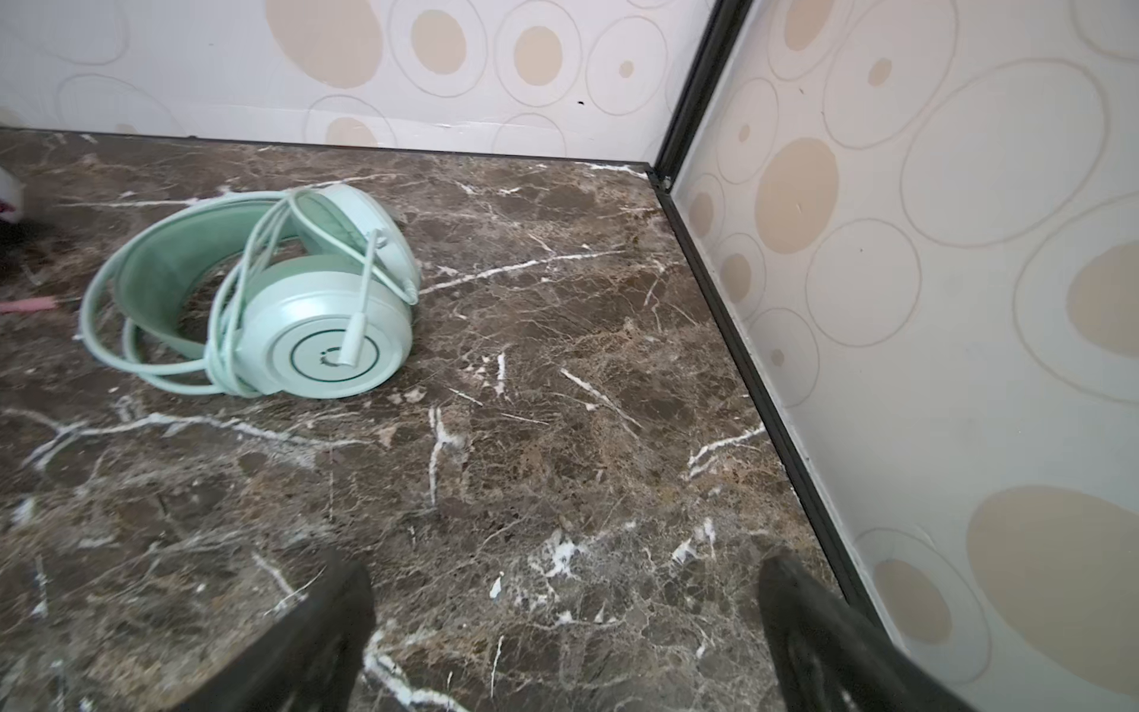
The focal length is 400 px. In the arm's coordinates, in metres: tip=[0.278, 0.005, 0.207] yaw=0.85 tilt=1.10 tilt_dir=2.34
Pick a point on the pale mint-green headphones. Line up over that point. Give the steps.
Pale mint-green headphones: at (310, 330)
Where the gripper would land: (514, 627)
Gap right in the image ≈ -0.139 m
Gap up in the image ≈ 0.137 m
Image right, in the arm's axes = (cos(yaw), sin(yaw)) = (cos(0.85), sin(0.85)) = (0.660, 0.751)
Image up, in the arm's axes = (-sin(yaw), cos(yaw)) = (-0.751, 0.660)
Move = gap right × image right + gap up × image up = -0.139 × (0.660, 0.751) + 0.137 × (-0.751, 0.660) = (-0.195, -0.014) m
New position = tip + move = (0.278, 0.005) + (-0.195, -0.014) = (0.083, -0.009) m
Length of the move = √((-0.195)² + (-0.014)²) = 0.196 m
Lined up before the move (within 0.02 m)? 0.196 ≥ 0.02, so no
